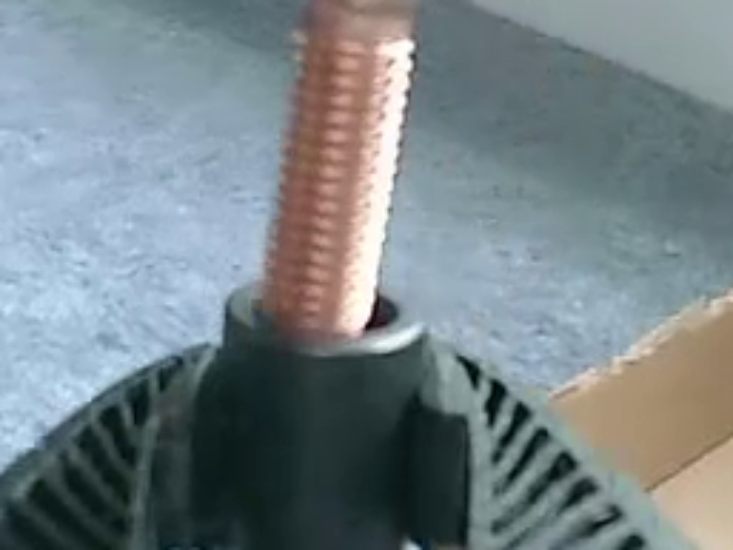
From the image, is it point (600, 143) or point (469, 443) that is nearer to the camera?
point (469, 443)

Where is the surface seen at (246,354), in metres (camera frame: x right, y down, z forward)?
(-0.010, 0.007, 0.114)

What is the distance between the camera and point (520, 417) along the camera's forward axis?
115mm

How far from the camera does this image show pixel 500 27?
0.646 metres

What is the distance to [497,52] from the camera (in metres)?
0.620

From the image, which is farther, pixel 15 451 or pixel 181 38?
pixel 181 38

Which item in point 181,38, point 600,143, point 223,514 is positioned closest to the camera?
point 223,514

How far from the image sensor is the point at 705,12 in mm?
562

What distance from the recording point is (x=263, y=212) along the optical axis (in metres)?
0.480

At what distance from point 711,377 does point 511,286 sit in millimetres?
102

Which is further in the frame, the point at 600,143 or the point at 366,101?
the point at 600,143

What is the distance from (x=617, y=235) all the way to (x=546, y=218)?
0.027 meters

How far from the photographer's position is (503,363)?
40.5 centimetres

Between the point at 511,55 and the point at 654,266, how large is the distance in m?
0.193

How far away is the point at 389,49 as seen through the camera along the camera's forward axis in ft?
0.343

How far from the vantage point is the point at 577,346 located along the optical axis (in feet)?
1.361

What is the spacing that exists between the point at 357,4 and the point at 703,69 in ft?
1.646

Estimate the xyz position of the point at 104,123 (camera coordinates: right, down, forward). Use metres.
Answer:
(-0.109, -0.063, 0.536)

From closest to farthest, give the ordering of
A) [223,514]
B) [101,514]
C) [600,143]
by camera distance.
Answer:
[101,514] → [223,514] → [600,143]

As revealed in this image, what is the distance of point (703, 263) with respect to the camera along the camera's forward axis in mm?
461

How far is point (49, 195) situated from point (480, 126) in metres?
0.183

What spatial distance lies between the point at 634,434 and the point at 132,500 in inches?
9.91

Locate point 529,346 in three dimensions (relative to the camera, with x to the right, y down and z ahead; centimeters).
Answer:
(5.2, 2.3, 41.4)
